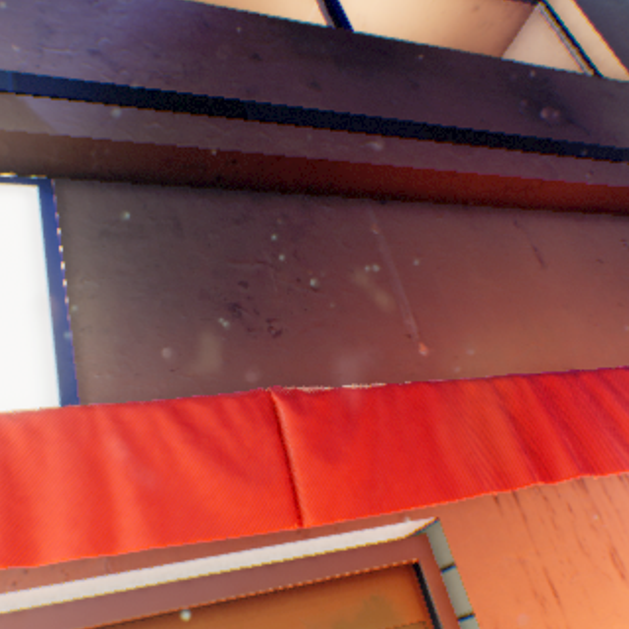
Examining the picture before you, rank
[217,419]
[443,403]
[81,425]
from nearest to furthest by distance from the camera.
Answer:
[81,425]
[217,419]
[443,403]

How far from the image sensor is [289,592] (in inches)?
93.0

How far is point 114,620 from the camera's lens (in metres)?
2.02

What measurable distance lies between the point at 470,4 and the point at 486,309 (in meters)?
4.29

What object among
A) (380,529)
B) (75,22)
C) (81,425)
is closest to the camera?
(81,425)

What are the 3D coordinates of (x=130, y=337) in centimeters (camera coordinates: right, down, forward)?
(-87, 11, 288)

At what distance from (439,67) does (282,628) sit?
4.11 metres

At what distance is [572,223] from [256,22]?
8.82ft

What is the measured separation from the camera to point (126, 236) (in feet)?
10.5

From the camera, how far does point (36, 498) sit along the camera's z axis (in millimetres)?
1150

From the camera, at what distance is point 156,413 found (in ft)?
4.39

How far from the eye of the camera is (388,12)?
21.8 ft

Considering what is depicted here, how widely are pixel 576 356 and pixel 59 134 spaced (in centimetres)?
323

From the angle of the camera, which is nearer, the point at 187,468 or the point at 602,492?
the point at 187,468

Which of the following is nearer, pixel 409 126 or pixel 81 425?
pixel 81 425

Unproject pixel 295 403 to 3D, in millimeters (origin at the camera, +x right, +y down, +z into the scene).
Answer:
(-49, 217, 1482)

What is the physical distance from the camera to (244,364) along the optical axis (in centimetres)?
303

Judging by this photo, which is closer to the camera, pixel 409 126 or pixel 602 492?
pixel 602 492

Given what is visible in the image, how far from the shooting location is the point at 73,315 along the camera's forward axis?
2.83 meters

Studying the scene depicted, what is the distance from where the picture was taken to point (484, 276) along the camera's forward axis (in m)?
4.14

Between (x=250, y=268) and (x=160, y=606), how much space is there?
6.03 feet

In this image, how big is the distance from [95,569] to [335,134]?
2856 mm

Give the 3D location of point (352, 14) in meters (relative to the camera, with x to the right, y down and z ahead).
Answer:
(0.35, -2.93, 6.52)
